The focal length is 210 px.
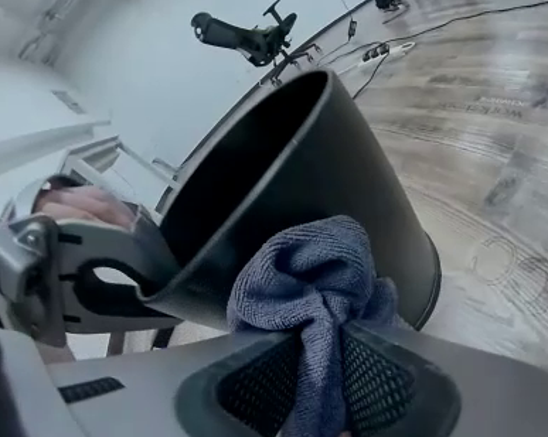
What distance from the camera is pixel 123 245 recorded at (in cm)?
14.1

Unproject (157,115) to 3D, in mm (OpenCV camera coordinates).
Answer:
(-1806, -1527, 3010)

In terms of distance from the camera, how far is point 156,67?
2.67 meters

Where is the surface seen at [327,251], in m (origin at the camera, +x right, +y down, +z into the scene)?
(0.026, 0.016, 0.102)

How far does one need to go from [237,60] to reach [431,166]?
3.54 metres

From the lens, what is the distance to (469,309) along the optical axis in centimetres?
16.5

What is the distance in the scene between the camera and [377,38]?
3.003ft

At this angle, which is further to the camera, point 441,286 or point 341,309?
point 441,286

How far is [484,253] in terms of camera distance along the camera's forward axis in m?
0.18

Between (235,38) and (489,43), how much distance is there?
2.02 meters

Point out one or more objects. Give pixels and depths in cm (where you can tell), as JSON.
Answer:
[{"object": "bin", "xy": [296, 161]}, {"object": "bunched blue cloth", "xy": [315, 276], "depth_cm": 10.5}]

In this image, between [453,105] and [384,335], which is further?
[453,105]

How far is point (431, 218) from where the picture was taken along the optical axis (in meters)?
0.26

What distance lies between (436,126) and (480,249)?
11.02 inches

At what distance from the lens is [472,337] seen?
0.15m

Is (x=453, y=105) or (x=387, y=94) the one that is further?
(x=387, y=94)

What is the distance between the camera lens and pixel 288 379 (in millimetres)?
90

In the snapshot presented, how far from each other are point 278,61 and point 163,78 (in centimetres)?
182.5
